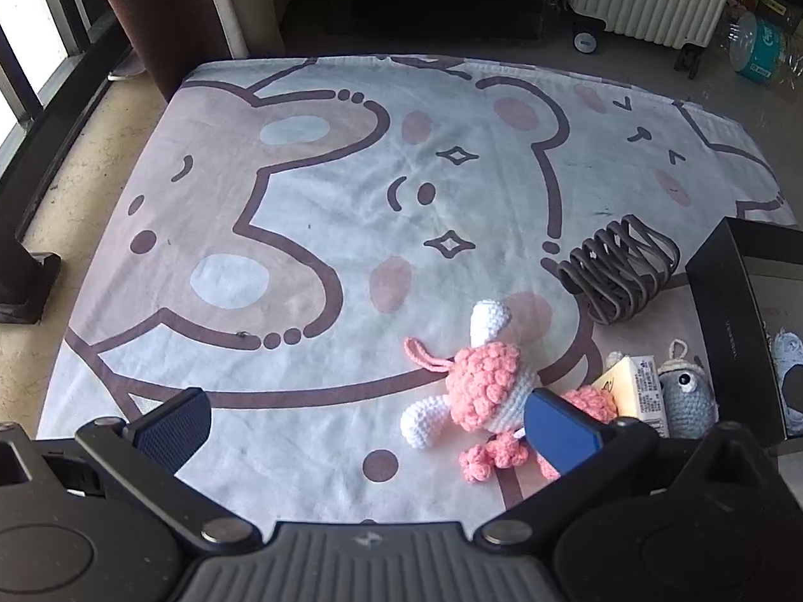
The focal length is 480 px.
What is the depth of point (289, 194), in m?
0.394
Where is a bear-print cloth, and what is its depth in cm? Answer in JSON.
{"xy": [310, 215], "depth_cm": 38.0}
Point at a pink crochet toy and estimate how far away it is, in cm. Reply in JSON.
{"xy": [490, 387], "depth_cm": 25.1}
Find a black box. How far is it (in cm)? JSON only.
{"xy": [758, 278], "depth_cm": 33.7}
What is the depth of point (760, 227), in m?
0.291
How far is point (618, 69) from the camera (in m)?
0.807
